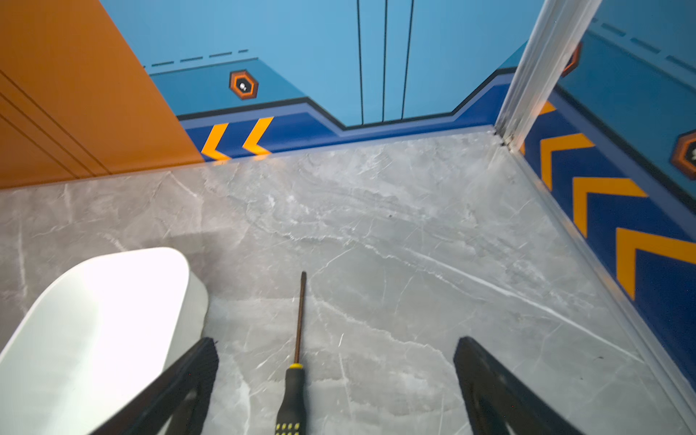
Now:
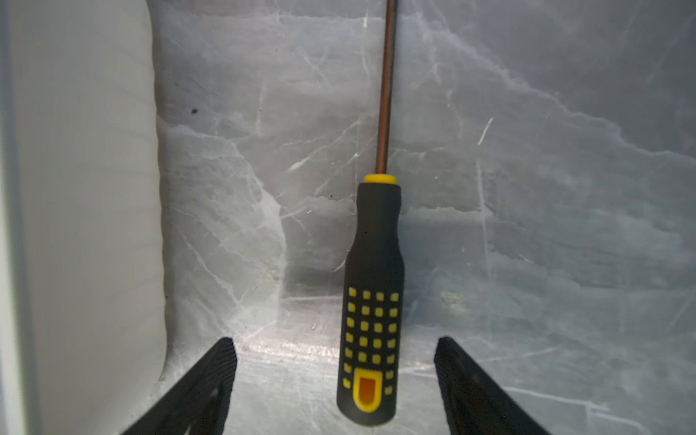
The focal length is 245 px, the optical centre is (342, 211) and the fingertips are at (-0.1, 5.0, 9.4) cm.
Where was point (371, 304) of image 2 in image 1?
[286, 431]
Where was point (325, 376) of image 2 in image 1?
out of view
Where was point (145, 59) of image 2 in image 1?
[202, 321]
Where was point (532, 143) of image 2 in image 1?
[359, 343]
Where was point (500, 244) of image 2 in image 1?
[354, 396]
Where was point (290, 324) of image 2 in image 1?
out of view
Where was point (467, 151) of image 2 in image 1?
[334, 349]
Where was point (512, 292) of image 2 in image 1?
[364, 425]
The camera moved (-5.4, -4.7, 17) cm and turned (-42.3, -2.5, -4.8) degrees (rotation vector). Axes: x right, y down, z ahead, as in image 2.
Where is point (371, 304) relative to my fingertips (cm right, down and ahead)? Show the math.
Match in image 1: (286, 431)
Lens distortion: small, but non-square pixels can throw off triangulation
Estimated depth ≈ 9.6 cm
Right of the camera ≈ 1.2 cm
Down from the camera ≈ 3.4 cm
From the fingertips = (right, down, depth) − fingertips = (1.2, 3.4, 9.6) − (-0.1, 5.0, 9.4) = (1.3, -1.6, 0.2) cm
If I closed now, would that point be between the fingertips? maybe
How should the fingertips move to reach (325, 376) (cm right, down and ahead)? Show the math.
Match in image 1: out of view, so can't triangulate
Estimated depth ≈ 12.5 cm
Right of the camera ≈ -0.9 cm
Down from the camera ≈ 7.9 cm
From the fingertips = (right, down, depth) − fingertips = (-0.9, 7.9, 12.5) − (-0.1, 5.0, 9.4) = (-0.8, 2.9, 3.1) cm
If I closed now, would that point be between the fingertips? no
